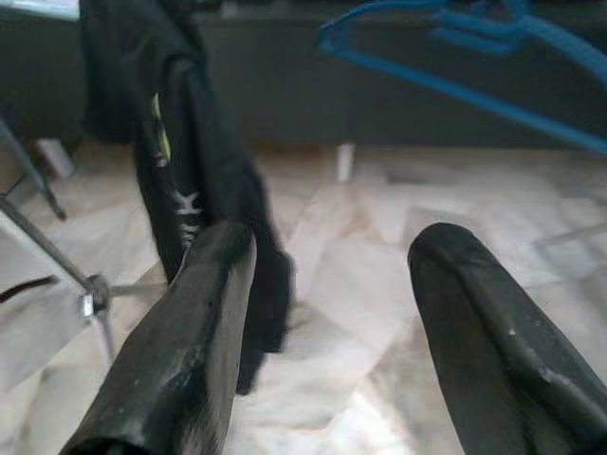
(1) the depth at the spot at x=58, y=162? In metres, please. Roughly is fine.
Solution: 1.21 metres
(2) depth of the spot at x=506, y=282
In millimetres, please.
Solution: 71 millimetres
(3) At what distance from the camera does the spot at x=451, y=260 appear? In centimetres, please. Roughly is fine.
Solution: 8 centimetres
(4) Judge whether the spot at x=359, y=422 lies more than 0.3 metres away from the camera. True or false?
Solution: true
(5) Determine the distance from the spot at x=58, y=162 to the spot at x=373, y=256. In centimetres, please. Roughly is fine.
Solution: 104 centimetres
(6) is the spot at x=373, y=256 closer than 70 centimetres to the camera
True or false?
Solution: false
